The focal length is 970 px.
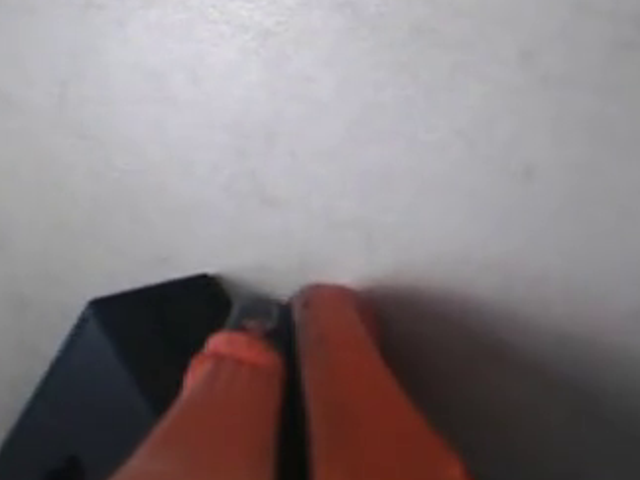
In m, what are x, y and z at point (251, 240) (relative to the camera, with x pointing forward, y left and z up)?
(0.142, 0.010, 0.000)

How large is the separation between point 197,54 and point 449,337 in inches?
2.24

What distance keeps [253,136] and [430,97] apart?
31 mm

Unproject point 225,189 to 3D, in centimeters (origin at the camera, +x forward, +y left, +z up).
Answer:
(14.4, 1.4, 0.7)

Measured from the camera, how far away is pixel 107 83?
158 millimetres

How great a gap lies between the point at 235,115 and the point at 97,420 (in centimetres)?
4.6

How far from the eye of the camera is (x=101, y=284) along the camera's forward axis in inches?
6.53

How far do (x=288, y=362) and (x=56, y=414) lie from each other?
0.04 metres

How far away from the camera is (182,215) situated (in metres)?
0.15

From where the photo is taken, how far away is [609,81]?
10.5 cm

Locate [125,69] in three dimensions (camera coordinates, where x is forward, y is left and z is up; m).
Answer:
(0.155, 0.032, 0.028)

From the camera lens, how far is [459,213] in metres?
0.12

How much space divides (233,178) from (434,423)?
0.04 m

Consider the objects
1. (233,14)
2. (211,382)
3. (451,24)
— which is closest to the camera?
(211,382)

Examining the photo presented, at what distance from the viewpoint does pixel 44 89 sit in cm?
17.0

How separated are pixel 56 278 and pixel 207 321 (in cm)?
4.9

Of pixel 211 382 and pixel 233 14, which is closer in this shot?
pixel 211 382

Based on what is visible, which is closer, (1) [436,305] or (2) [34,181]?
(1) [436,305]

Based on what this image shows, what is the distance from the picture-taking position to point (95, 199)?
16.4cm

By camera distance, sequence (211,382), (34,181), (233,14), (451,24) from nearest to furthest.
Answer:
(211,382), (451,24), (233,14), (34,181)

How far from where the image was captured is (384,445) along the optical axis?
8.5cm

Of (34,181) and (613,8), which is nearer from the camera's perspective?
(613,8)

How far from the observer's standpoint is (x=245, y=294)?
0.472 ft
